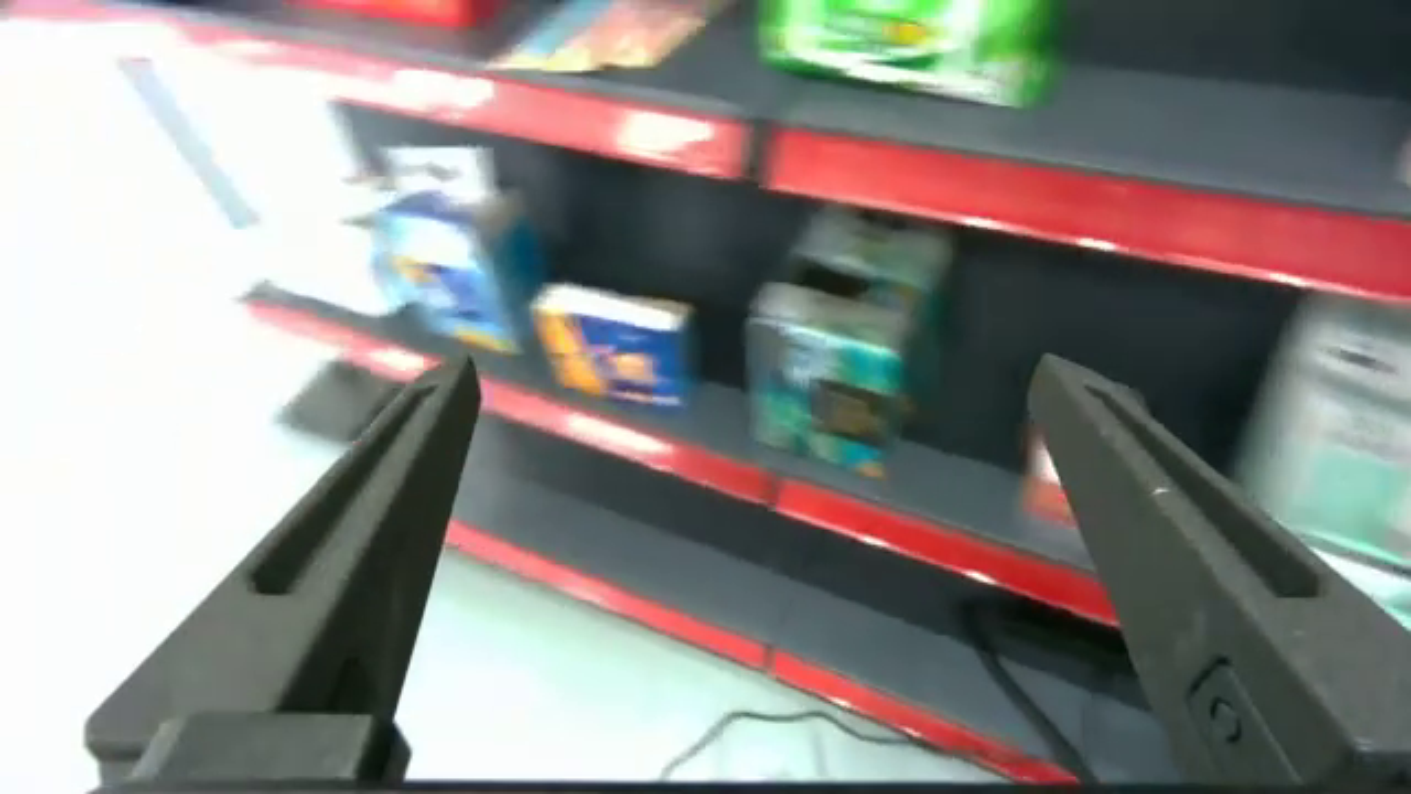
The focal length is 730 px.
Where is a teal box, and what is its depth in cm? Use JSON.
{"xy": [457, 256], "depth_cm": 81.1}
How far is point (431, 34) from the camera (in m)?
0.616
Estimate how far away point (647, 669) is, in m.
1.108
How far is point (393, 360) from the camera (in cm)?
93.2
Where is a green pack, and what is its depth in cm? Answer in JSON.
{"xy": [957, 47], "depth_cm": 45.6}
